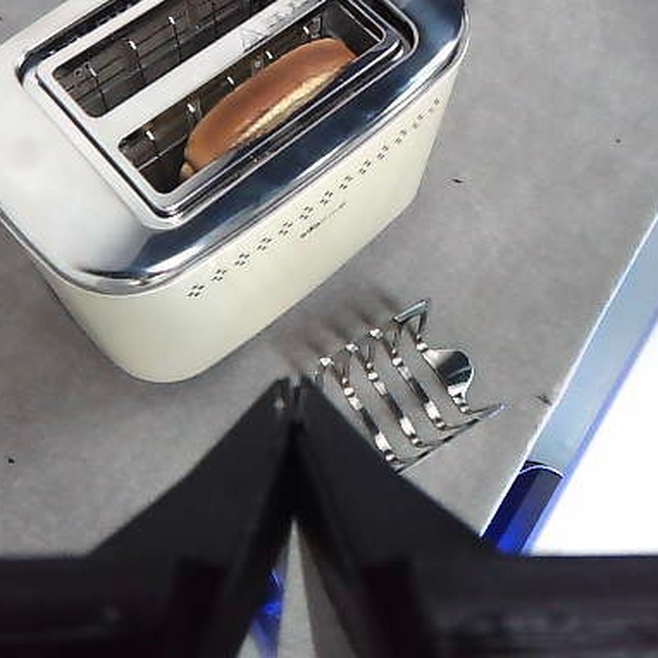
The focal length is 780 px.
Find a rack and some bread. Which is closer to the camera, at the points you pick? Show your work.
Rack: at (398, 384), depth ~ 49.8 cm
Bread: at (269, 100), depth ~ 35.6 cm
Depths: 35.6 < 49.8
Closer to the camera: bread
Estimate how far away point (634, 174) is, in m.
0.56
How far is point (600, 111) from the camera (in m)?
0.59
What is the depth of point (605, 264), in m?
0.54
